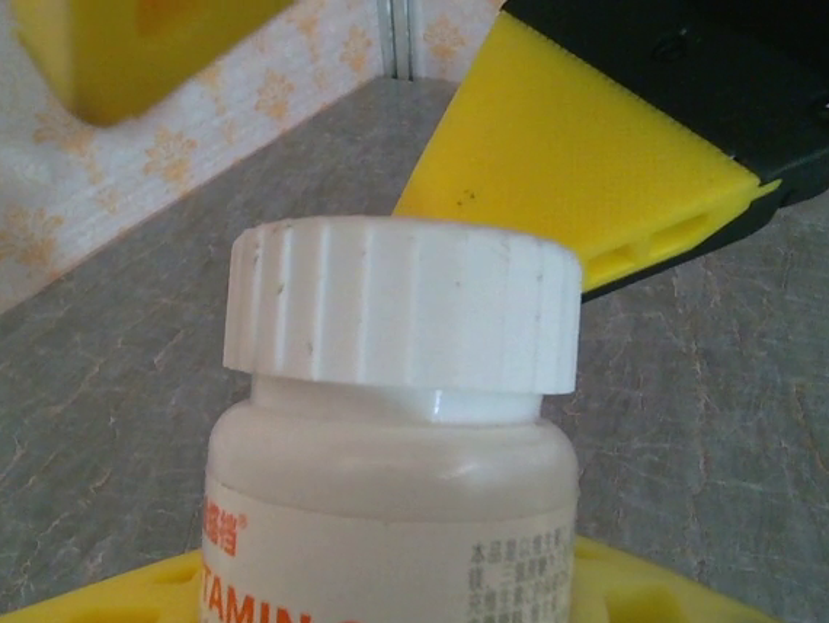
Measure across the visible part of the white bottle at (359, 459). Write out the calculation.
Real size ≈ 4.1 cm
Edges: (209, 454), (577, 468)
Apparent size = √((577 - 209)² + (468 - 454)²) = 368 px
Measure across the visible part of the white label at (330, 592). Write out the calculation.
Real size ≈ 4.0 cm
Edges: (201, 588), (567, 602)
Apparent size = √((567 - 201)² + (602 - 588)²) = 366 px
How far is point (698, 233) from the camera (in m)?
0.096
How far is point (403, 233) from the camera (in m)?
0.053
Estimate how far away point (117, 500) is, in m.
0.308
